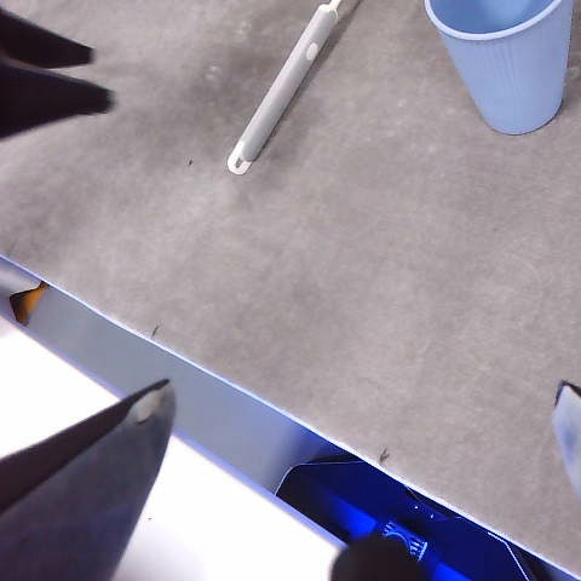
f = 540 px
Question: Pushing the cup at column 507, row 45 rightward: does that bring it nearer the image centre?
Answer: no

Question: Using a camera frame where z increases straight out from the lens, is the z value of the cup at column 507, row 45 smaller than that of the slim pale-grey handle at column 318, row 29?
Answer: yes

Question: Between the claim that the slim pale-grey handle at column 318, row 29 is further left than the cup at column 507, row 45 and the claim that the cup at column 507, row 45 is further left than the slim pale-grey handle at column 318, row 29, which is correct, the first claim or the second claim?
Answer: the first claim

Question: Would the slim pale-grey handle at column 318, row 29 take up more of the picture if it were relocated to the cup at column 507, row 45's position?
Answer: yes

